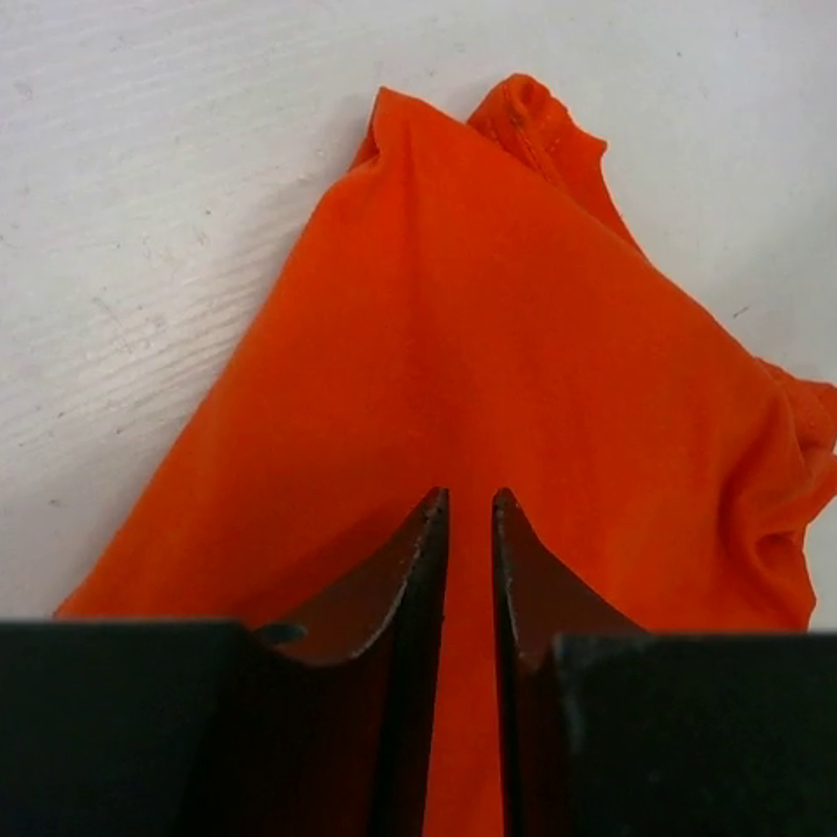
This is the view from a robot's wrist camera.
> How far is the orange cloth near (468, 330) from me, looking through this camera (inches)? Return JSON.
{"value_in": 7}
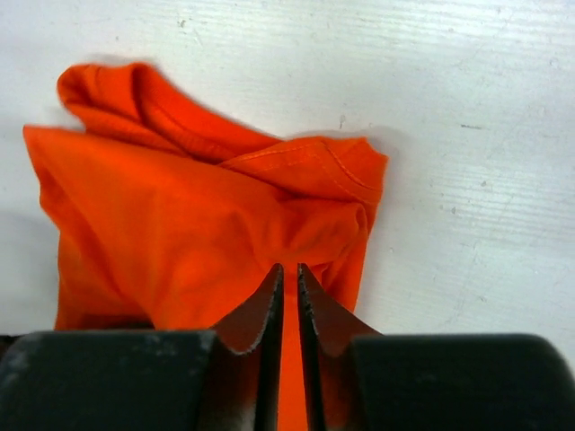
> How far is the orange cloth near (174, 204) from me, looking through this camera (inches)? Return JSON.
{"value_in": 7}
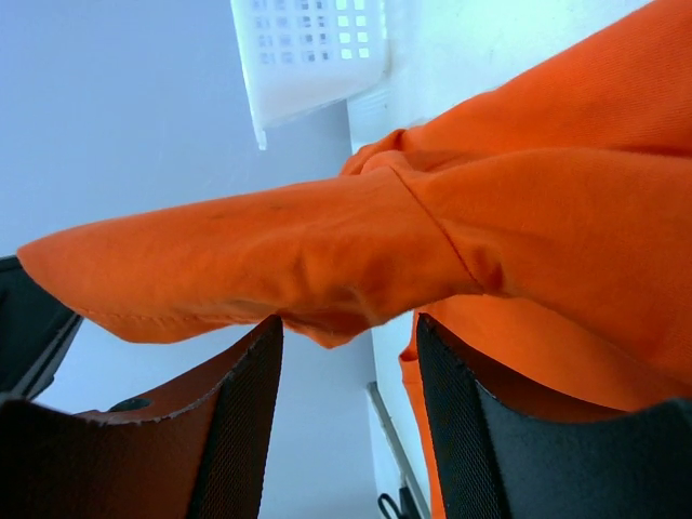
> How far is the orange cloth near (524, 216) from me, looking through this camera (inches)? Return JSON.
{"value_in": 4}
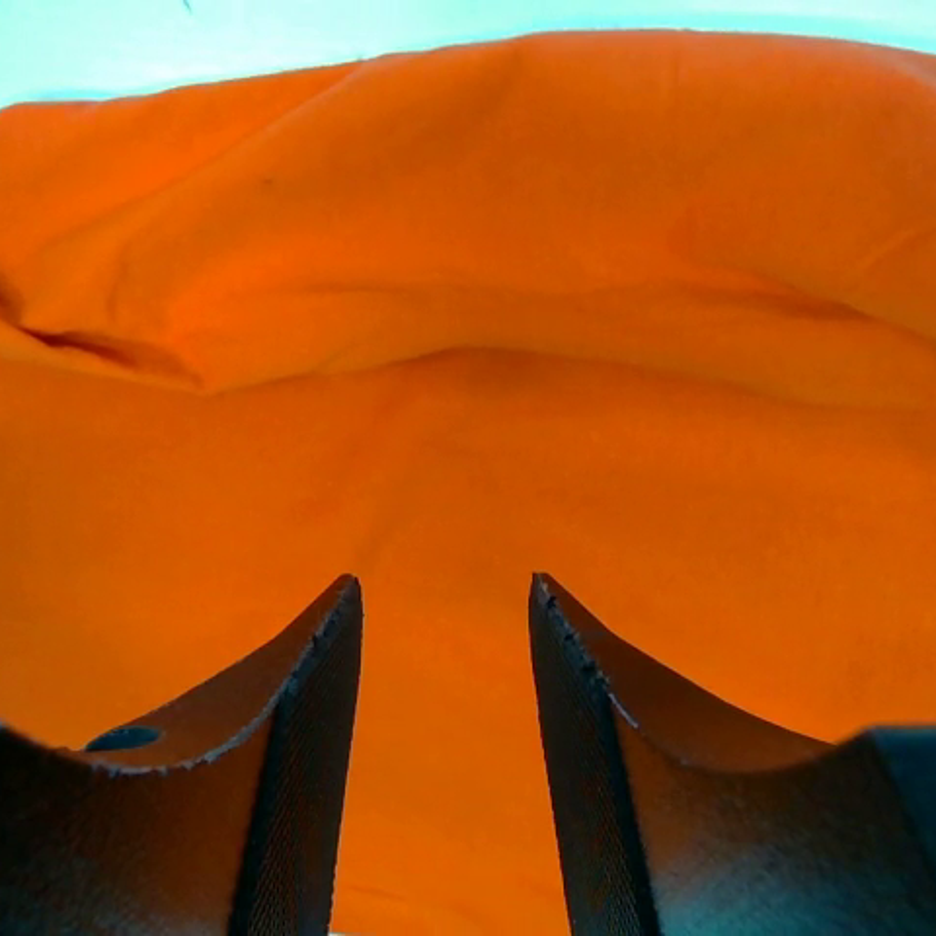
> How far is the orange cloth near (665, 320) from me, looking through this camera (inches)? Return JSON.
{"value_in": 8}
